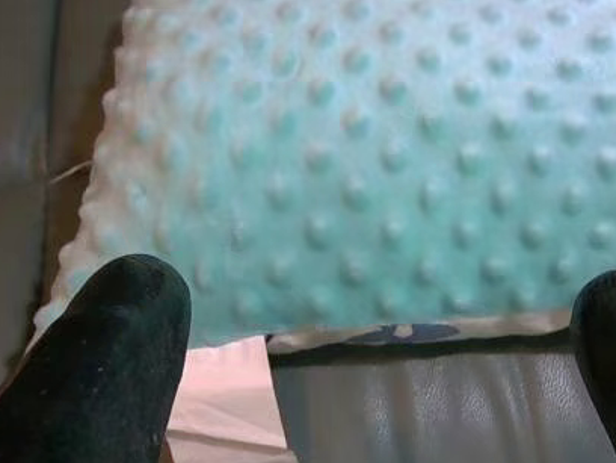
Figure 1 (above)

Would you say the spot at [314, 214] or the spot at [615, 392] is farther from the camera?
The spot at [314, 214]
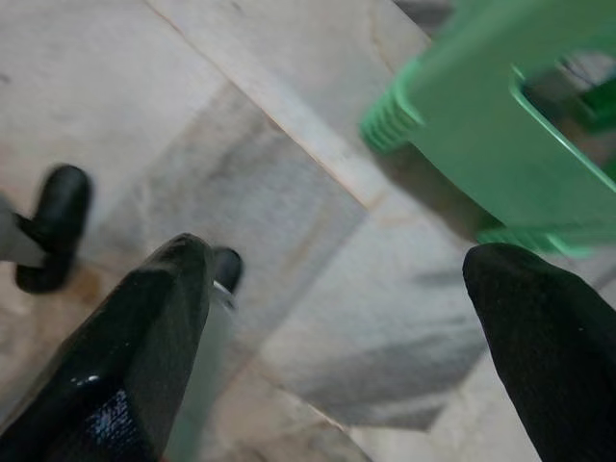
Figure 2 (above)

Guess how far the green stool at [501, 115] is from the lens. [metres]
0.376 metres
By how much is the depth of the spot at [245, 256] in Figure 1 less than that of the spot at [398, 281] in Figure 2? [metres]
0.437 metres
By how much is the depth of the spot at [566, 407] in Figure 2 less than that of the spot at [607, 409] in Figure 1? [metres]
0.024 metres
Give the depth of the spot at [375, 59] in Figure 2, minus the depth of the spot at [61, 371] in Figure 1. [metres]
0.583 metres
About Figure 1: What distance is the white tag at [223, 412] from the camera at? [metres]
0.232 metres
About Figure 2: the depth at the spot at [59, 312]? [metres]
0.596 metres
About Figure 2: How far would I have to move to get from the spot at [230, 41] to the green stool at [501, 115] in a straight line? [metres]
0.440 metres
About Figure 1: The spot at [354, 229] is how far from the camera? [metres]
0.222 metres
